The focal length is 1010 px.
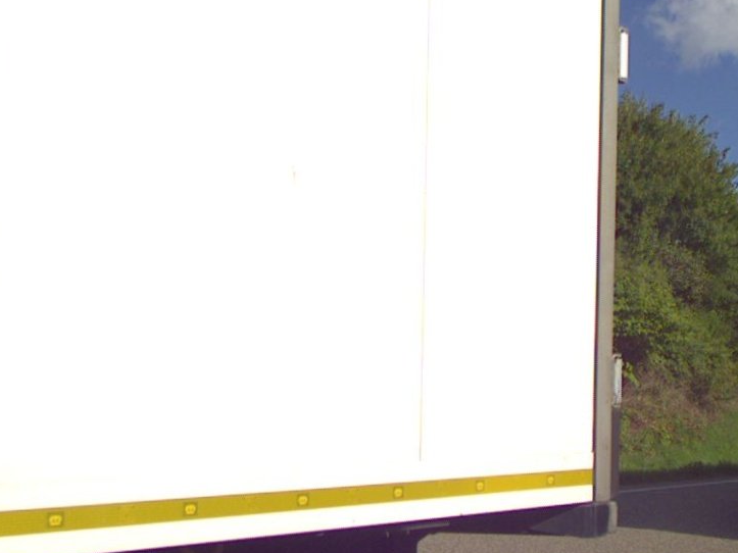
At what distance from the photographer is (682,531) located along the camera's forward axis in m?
10.1

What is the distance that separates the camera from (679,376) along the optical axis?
88.2 ft

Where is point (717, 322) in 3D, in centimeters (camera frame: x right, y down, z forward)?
(1053, 140, 3085)

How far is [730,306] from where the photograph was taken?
31397 millimetres

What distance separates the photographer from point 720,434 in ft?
82.6

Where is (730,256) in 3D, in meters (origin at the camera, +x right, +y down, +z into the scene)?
(11.51, -0.56, 32.71)

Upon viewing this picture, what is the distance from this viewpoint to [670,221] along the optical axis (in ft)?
110

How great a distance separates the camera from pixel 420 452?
9.02 feet

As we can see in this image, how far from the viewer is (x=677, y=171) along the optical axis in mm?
32287

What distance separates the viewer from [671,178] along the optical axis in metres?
32.3

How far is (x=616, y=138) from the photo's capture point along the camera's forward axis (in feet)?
11.0

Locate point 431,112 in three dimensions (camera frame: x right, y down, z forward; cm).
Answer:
(17, -43, 284)
